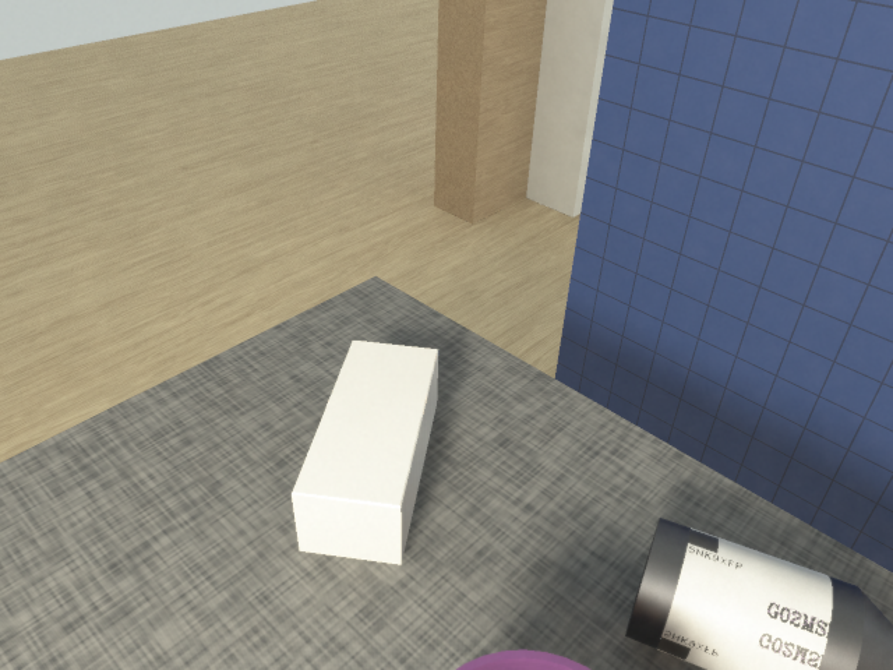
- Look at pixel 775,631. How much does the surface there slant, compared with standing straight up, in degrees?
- 47°
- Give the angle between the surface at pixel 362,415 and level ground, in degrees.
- 0°
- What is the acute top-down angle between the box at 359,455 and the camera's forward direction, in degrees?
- 7°
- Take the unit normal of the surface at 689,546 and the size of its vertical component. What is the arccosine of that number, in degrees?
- 5°
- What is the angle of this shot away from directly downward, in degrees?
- 53°
